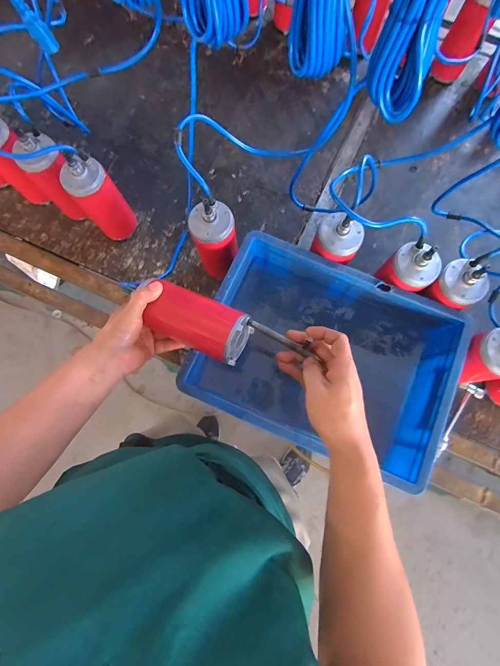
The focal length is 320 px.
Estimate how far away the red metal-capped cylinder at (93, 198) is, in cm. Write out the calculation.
Opposite edges: (67, 160), (130, 236)
Physical size: about 19.3 cm
Size in pixels = sqrt((130 - 67)^2 + (236 - 160)^2) = 99 px
Distance = focal length * physical size / size in pixels = 320 * 19.3 / 99 = 62.4 cm
